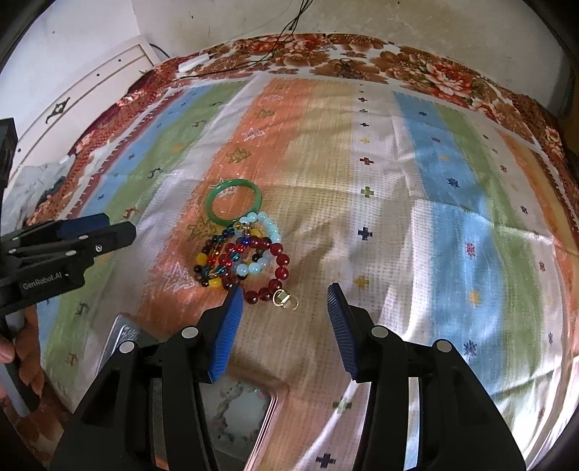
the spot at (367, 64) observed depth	51.3 cm.
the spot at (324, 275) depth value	21.2 cm.
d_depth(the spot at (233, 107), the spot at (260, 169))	11.4 cm.
